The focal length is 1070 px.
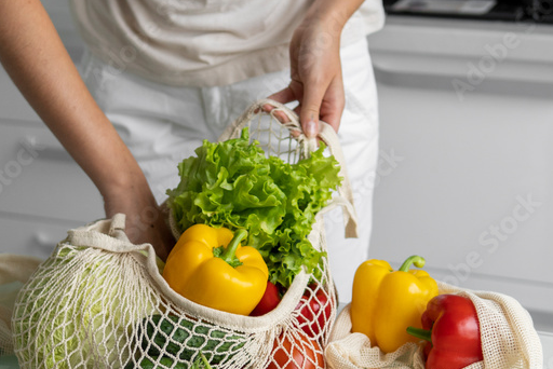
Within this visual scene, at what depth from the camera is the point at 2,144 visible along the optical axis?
205 cm

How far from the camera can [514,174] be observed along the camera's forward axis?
1.75m

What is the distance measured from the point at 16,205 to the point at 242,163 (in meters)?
1.27

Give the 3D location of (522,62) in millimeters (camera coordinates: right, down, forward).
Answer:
(379, -188, 1691)

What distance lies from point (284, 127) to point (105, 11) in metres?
0.35

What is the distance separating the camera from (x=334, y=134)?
42.9 inches

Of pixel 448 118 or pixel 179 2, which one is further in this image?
pixel 448 118

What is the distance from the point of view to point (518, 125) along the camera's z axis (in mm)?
1726

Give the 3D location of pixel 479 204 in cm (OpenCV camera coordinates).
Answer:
(33, 3, 179)

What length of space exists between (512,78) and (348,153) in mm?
438

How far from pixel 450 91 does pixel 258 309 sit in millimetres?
923

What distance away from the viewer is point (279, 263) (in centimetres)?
94

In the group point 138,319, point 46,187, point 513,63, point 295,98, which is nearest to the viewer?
point 138,319

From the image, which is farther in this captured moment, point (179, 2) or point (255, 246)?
point (179, 2)

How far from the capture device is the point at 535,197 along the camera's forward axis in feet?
5.74

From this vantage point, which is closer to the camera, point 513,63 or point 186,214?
point 186,214

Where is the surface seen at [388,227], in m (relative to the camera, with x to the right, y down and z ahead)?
(0.19, 0.07, 1.88)

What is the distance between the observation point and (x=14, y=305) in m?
1.01

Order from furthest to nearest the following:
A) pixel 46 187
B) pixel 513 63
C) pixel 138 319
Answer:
1. pixel 46 187
2. pixel 513 63
3. pixel 138 319

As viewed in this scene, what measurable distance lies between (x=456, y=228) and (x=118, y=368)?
105cm

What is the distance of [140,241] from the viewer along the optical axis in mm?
982

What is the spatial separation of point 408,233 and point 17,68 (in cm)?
96

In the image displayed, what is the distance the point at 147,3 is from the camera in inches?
50.9
